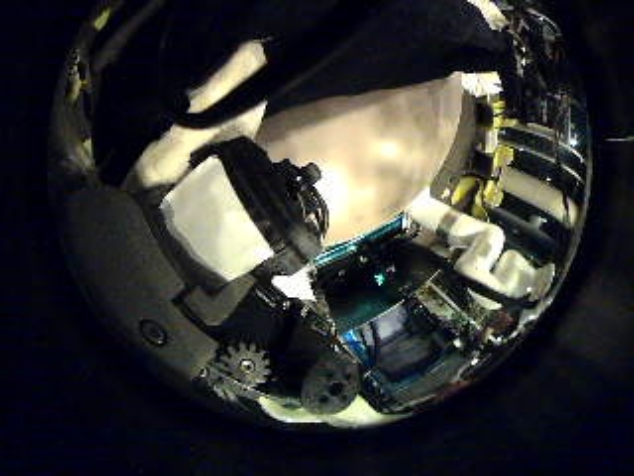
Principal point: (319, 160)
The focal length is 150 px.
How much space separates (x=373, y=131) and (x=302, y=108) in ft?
0.43

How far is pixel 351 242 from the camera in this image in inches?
15.66

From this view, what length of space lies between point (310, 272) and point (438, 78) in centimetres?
63.0

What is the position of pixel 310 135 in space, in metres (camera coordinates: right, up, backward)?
(-0.014, 0.037, -0.221)

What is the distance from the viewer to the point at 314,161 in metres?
0.23

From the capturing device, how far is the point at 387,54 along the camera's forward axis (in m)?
0.22

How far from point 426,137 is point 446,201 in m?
2.52

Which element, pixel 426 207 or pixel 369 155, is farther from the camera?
pixel 426 207

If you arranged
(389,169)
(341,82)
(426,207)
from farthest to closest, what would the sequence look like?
(426,207), (389,169), (341,82)

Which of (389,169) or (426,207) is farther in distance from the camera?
(426,207)

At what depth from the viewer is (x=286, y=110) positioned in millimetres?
201

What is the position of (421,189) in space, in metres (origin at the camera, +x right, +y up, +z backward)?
(0.269, -0.076, -0.345)

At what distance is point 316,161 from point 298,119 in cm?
6.9

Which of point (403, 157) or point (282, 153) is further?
point (403, 157)

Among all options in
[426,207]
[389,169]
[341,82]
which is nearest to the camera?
[341,82]

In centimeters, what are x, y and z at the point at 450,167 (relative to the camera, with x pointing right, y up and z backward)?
(187.2, -10.0, -169.3)

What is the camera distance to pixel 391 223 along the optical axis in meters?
0.43

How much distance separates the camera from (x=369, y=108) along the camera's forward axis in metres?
0.24

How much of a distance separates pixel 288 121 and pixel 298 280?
1.127 feet

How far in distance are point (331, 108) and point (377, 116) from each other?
0.09 metres

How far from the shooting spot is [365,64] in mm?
214

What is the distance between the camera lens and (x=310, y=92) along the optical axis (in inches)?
7.94

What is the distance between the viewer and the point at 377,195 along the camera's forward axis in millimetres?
295
